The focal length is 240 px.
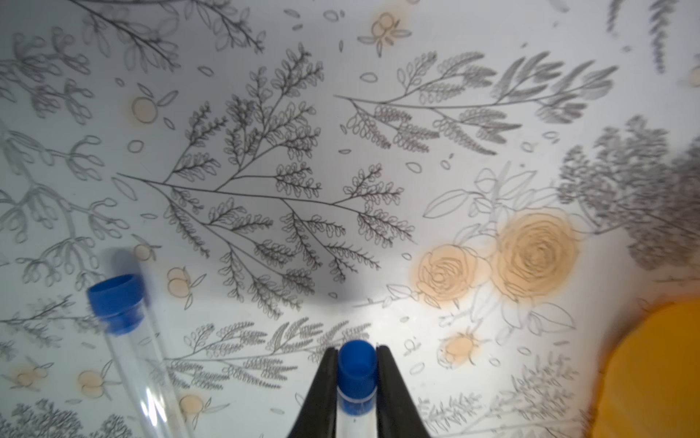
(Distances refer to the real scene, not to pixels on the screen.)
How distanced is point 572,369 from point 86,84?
248 millimetres

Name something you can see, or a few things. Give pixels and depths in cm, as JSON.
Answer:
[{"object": "loose tube", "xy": [131, 353], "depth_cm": 11.5}]

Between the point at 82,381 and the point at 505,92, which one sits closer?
the point at 505,92

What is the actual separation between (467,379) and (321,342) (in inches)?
3.03

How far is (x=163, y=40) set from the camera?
0.09 metres

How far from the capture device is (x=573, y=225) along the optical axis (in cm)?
11.1

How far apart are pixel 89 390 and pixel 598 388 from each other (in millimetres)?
260

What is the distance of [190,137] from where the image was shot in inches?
3.81

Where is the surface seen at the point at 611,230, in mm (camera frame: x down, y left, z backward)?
(5, -118, -112)

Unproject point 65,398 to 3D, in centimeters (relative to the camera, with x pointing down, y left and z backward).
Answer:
(8.3, 14.1, -12.0)

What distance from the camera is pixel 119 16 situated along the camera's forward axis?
3.44 inches

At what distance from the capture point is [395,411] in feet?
0.21

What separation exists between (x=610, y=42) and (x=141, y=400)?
25.4 centimetres

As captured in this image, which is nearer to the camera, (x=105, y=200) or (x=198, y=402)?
(x=105, y=200)

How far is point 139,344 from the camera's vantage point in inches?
4.46

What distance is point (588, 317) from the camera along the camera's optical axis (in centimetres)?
12.1

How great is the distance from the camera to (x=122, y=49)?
9.0cm
